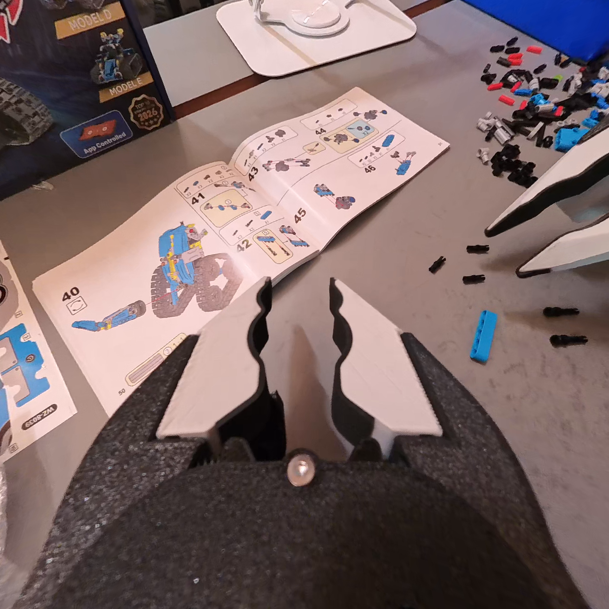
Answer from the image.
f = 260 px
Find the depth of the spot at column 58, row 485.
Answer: approx. 153 mm
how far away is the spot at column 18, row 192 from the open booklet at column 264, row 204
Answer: approx. 221 mm
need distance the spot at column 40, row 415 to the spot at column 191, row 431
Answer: approx. 182 mm
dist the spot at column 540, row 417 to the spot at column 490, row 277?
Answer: approx. 103 mm
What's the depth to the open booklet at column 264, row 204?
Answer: approx. 218 mm
